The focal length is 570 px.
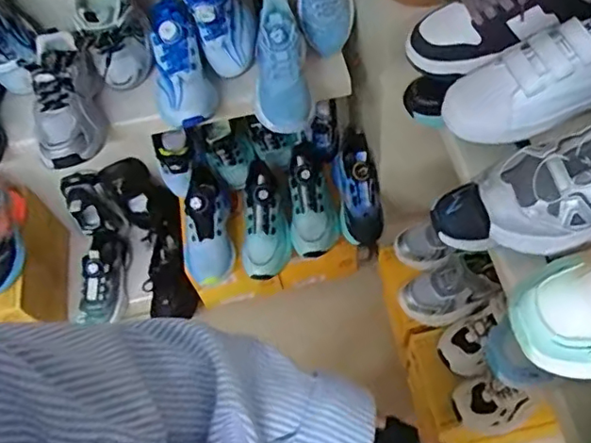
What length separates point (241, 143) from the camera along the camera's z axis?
121.7 centimetres

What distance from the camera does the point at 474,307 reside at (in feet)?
3.571

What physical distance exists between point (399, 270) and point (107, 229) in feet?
2.378

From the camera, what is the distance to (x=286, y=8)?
36.73 inches

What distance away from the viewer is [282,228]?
1.202 metres

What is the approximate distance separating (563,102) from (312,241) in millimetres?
736

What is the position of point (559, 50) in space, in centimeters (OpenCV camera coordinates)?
(24.6, -15.9, 49.7)

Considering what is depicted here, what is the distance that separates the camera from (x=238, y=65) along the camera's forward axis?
1.014m

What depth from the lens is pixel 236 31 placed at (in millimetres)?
960

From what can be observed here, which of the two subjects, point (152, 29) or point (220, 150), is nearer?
point (152, 29)

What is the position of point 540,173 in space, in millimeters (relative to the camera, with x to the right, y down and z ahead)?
(209, -41, 463)

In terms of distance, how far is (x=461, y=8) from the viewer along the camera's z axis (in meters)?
0.564

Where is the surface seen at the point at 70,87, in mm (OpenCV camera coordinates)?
(-354, -216, 947)

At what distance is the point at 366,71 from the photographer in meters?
1.132

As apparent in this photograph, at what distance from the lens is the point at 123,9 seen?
91.7cm

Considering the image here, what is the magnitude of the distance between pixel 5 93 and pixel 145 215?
44.4 centimetres

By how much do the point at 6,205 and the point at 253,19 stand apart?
26.92 inches

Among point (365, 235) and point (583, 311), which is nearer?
point (583, 311)

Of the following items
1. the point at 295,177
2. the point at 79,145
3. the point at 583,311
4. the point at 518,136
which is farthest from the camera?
the point at 295,177

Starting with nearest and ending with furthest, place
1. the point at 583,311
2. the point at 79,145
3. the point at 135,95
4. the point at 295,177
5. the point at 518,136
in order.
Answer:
the point at 583,311 → the point at 518,136 → the point at 79,145 → the point at 135,95 → the point at 295,177

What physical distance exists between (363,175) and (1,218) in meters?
0.758

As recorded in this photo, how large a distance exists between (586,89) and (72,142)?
74.0 cm

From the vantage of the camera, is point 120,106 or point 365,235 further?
point 365,235
